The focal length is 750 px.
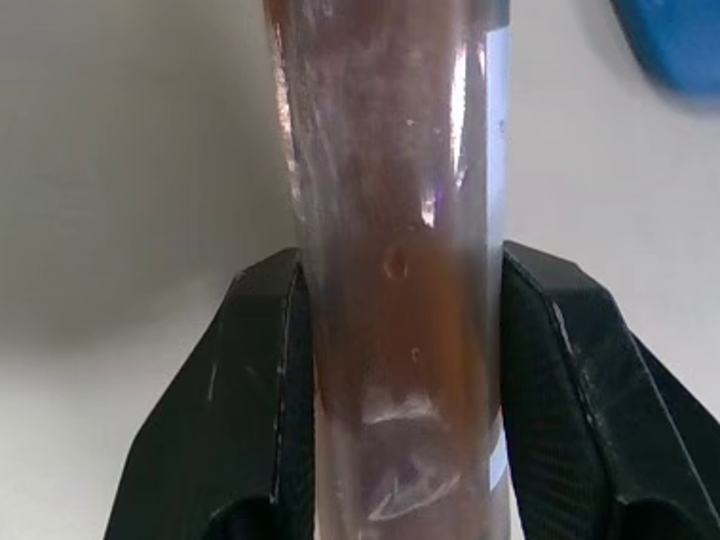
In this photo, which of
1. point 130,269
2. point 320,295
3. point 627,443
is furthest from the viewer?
point 130,269

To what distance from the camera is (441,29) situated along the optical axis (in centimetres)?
7.0

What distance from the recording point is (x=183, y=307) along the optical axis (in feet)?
0.37

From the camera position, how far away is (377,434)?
88mm

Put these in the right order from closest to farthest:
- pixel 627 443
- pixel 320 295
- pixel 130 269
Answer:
pixel 627 443 → pixel 320 295 → pixel 130 269

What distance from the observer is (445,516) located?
9.3cm

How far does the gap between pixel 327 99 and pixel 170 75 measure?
40 millimetres

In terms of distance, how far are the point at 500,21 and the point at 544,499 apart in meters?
0.05

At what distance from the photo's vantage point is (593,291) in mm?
78

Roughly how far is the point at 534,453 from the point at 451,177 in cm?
3.0

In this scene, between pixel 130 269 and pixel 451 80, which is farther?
pixel 130 269

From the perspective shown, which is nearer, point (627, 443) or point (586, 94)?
point (627, 443)

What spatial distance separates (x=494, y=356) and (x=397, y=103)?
0.03 metres

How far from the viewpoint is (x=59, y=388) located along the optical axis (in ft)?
0.36

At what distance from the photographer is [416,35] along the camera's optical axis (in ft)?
0.23

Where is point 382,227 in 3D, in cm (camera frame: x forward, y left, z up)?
(7.8, -0.2, 0.5)

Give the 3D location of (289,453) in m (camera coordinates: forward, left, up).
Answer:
(0.068, 0.006, -0.016)

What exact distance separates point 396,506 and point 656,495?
0.04 m

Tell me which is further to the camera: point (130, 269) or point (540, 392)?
point (130, 269)

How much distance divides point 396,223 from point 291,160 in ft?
0.05

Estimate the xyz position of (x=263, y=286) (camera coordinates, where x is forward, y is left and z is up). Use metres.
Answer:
(0.084, 0.011, -0.002)

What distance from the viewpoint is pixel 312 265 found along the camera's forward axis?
0.09 m

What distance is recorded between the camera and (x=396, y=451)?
0.09 meters
